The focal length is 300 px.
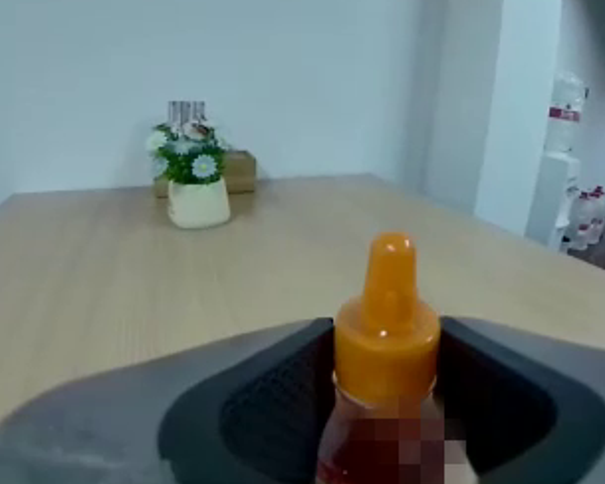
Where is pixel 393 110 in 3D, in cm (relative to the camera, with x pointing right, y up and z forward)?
(30.1, 44.2, 90.9)

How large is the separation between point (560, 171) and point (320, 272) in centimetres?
149.3

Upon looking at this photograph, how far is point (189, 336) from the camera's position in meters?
0.313

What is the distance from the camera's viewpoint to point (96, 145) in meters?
0.644

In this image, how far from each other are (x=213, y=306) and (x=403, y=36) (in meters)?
0.962

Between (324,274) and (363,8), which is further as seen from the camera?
(363,8)

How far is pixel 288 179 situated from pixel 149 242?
0.457 m

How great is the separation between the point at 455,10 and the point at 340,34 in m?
0.498

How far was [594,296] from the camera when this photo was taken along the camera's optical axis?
1.056 ft

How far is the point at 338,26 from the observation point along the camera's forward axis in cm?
71.2

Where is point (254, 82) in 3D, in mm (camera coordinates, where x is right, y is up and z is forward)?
(-139, 405, 714)

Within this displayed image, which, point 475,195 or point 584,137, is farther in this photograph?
point 584,137

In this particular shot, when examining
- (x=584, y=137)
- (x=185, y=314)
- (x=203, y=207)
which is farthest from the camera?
(x=584, y=137)

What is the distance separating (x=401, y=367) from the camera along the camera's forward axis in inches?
3.65

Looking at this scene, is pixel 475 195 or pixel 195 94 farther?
pixel 475 195

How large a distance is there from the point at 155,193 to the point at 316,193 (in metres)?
0.371

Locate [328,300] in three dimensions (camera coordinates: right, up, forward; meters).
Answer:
(0.030, -0.071, 0.371)

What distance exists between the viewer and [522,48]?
725 mm

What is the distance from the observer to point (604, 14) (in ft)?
4.010

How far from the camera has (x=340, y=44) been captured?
2.429 ft

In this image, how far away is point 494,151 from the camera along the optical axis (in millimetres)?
874

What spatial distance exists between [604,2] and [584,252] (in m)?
2.259

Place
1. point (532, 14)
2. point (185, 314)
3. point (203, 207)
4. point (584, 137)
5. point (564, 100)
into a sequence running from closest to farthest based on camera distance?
point (185, 314) < point (203, 207) < point (532, 14) < point (564, 100) < point (584, 137)
